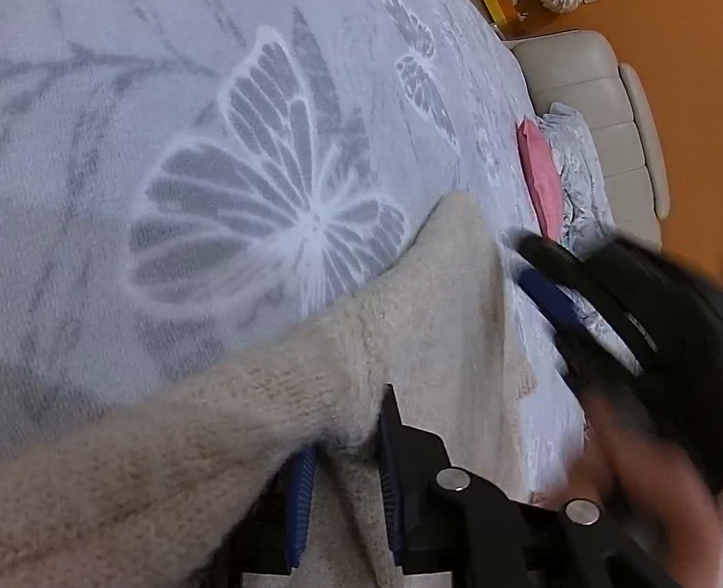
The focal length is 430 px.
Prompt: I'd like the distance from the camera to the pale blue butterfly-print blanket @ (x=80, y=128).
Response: Approximately 74 mm.

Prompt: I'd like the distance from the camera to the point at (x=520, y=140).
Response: Approximately 690 mm.

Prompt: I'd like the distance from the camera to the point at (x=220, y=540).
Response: Approximately 66 mm.

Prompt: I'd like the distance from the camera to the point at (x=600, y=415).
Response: Approximately 142 mm.

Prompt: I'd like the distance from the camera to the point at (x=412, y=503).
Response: Approximately 76 mm.

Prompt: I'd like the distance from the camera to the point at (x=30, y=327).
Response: Approximately 62 mm.

